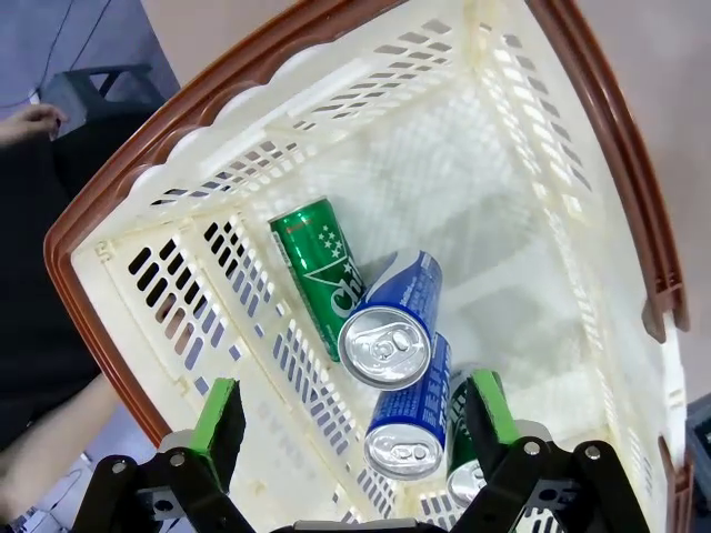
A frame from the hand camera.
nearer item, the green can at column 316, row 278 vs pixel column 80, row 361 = green can at column 316, row 278
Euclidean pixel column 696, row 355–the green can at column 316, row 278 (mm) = 381
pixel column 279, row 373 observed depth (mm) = 305
